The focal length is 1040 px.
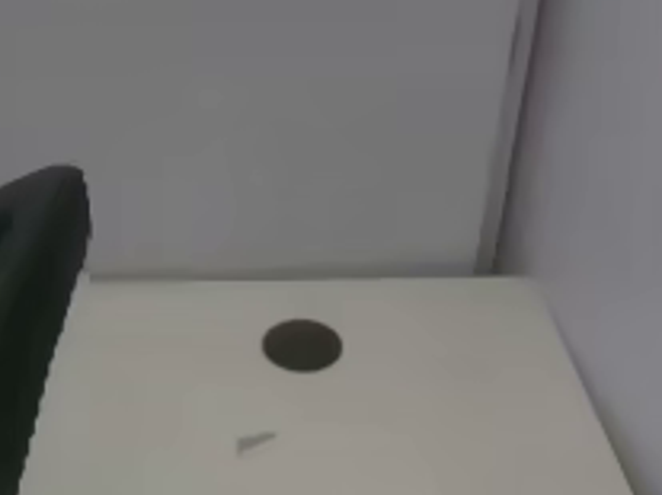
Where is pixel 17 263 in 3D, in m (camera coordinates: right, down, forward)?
(-0.031, 0.002, 0.107)

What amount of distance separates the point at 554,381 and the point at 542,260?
4.65 inches

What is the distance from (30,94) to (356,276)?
0.953 ft

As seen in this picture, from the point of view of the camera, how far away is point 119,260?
0.810 metres

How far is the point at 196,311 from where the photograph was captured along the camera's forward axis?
0.794 metres

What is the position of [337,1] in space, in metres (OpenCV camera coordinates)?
(0.006, -0.170, 0.720)

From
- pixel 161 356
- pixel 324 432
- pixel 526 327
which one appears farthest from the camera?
pixel 526 327

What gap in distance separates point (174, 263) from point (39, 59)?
19.1 centimetres

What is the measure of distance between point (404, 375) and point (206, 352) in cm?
14.4

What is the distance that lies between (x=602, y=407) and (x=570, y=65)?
24.9cm

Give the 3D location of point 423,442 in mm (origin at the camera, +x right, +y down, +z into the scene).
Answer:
(63, 131, 694)

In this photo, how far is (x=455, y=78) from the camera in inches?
30.29

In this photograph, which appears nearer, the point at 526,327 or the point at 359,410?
the point at 359,410

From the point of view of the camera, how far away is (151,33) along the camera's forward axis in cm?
71.4

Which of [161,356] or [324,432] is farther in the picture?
[161,356]

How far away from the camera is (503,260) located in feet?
2.958

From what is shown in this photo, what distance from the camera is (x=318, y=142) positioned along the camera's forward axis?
0.779 metres

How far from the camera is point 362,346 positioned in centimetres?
77.4

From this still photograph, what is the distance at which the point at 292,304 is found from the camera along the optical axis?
80.9 cm

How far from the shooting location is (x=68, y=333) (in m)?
0.764

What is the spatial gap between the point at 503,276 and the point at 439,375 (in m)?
0.185

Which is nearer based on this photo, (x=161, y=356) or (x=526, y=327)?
(x=161, y=356)

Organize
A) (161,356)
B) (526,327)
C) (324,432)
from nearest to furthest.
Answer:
(324,432) < (161,356) < (526,327)
